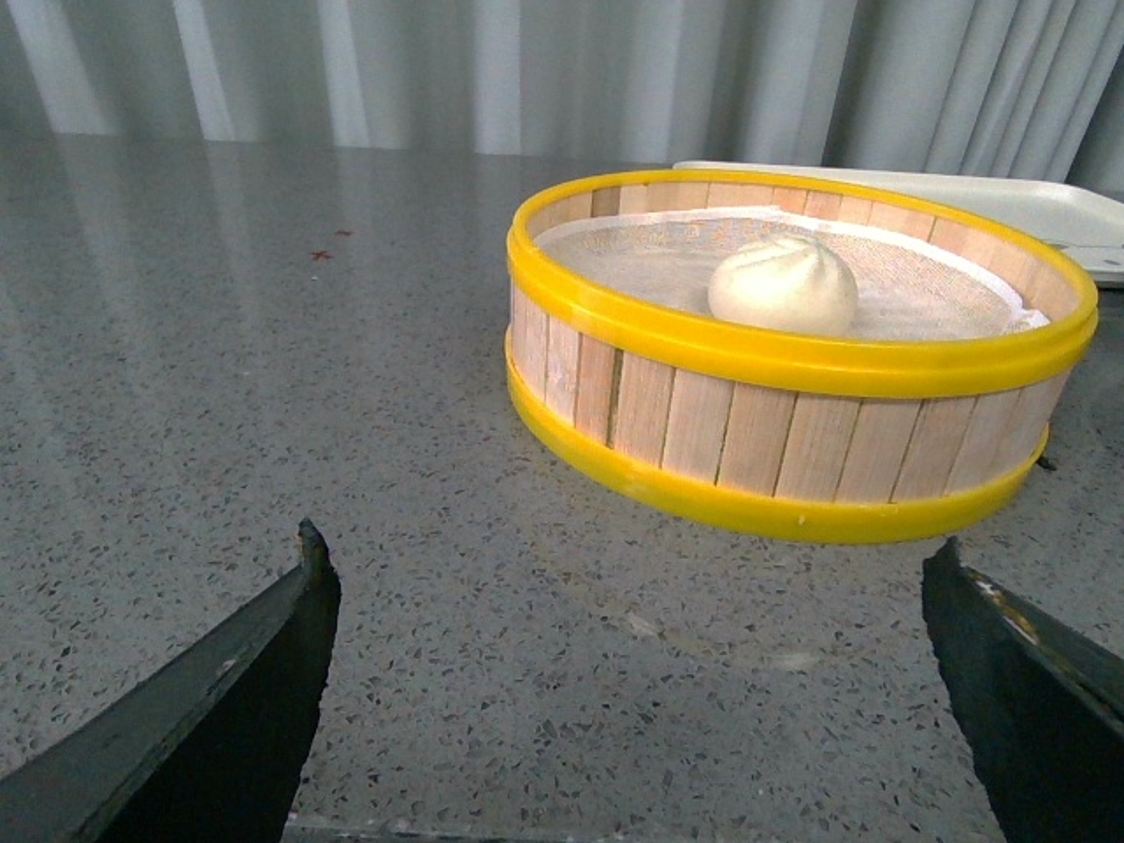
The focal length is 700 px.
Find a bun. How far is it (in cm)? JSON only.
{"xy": [785, 287], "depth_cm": 26.3}
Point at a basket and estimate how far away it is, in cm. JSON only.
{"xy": [773, 441], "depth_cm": 20.3}
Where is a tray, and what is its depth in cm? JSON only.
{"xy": [1054, 209], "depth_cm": 63.4}
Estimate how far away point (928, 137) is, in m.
0.703
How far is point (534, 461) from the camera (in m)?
0.251
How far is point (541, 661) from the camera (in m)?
0.175
